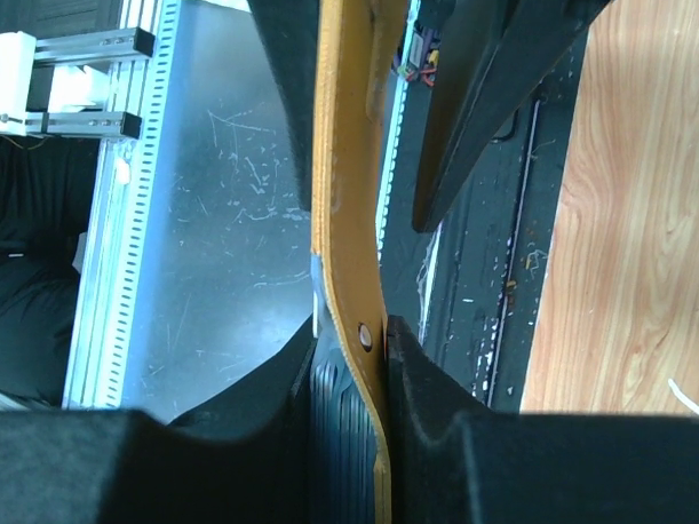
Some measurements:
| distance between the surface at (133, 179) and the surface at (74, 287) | 25.6cm |
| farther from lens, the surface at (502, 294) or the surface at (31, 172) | the surface at (31, 172) |
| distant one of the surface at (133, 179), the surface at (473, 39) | the surface at (133, 179) |
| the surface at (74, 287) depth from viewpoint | 80.7cm |
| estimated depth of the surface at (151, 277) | 63.4cm |
